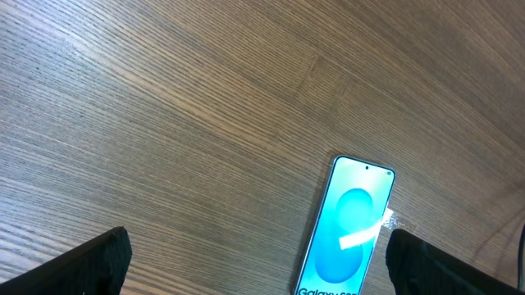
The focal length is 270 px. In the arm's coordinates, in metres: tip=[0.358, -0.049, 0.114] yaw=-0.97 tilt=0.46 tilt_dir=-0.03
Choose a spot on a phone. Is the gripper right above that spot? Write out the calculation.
Phone: pixel (347, 228)
Where the gripper would land: (217, 174)
Error right in the picture ≈ 0.120 m
Error up in the picture ≈ -0.055 m
Picture right, in the arm's axes = (cos(yaw), sin(yaw)) = (cos(-0.97), sin(-0.97)) = (0.565, -0.825)
Picture up, in the arm's axes = (-sin(yaw), cos(yaw)) = (0.825, 0.565)
Move = error right × picture right + error up × picture up = 0.120 × (0.565, -0.825) + (-0.055) × (0.825, 0.565) = (0.022, -0.130) m
New position = tip + move = (0.358, -0.049) + (0.022, -0.130) = (0.380, -0.179) m
Length of the move = √(0.022² + (-0.130)²) = 0.132 m
Lined up (within 0.02 m)? 0.132 ≥ 0.02, so no
